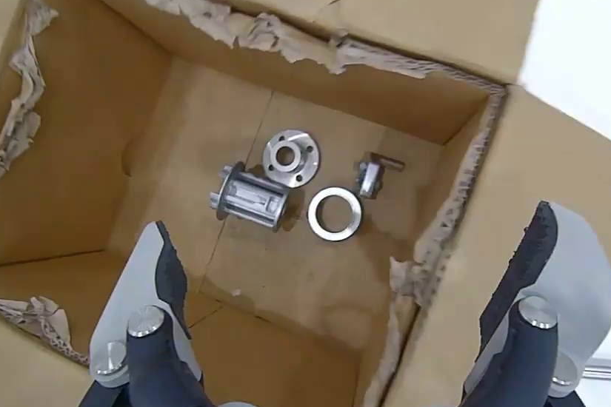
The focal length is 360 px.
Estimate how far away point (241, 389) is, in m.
0.234
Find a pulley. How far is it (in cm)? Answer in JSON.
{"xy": [249, 200], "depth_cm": 30.9}
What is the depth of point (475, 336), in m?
0.182
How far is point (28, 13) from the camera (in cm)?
21.1
